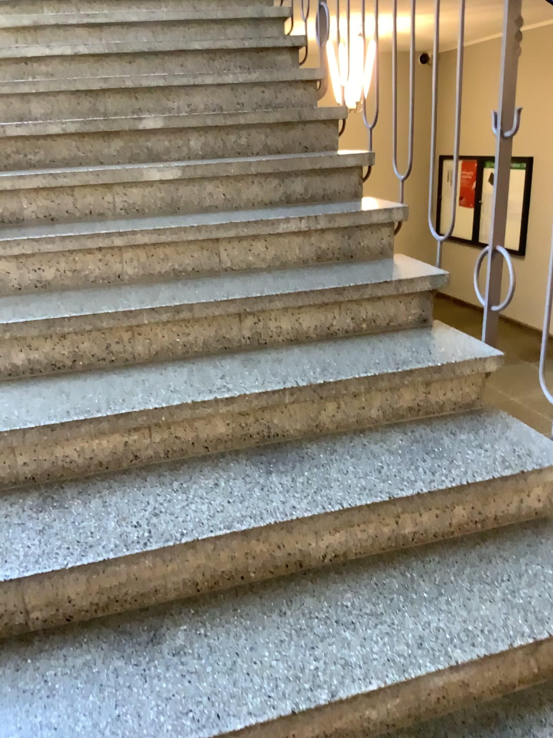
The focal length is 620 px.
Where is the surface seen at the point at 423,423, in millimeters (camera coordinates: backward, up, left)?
(-1650, -168, -396)

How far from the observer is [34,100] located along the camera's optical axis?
2.52 m

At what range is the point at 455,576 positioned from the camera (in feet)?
4.37

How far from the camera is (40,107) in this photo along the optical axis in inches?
97.9

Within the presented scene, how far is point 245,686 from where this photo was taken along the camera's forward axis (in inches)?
42.7

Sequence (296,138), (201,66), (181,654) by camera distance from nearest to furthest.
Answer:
(181,654) < (296,138) < (201,66)

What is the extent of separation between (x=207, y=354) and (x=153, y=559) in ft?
2.19

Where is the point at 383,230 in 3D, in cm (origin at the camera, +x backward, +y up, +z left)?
(-212, 45, -37)

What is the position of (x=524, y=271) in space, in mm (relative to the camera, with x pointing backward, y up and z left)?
(-1667, 243, -672)

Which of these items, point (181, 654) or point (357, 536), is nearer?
point (181, 654)

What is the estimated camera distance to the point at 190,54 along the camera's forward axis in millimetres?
2682

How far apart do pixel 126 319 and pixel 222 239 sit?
1.51 feet

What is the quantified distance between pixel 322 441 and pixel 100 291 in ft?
2.71

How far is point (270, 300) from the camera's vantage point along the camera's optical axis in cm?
177

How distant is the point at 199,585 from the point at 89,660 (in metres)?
0.25

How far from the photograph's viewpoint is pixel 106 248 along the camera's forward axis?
6.23ft

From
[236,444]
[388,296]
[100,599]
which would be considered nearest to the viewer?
[100,599]

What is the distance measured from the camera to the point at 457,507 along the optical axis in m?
1.44

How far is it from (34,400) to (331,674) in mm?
927

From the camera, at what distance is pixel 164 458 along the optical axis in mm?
1530

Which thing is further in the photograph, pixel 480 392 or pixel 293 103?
pixel 293 103

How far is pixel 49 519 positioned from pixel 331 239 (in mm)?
1237
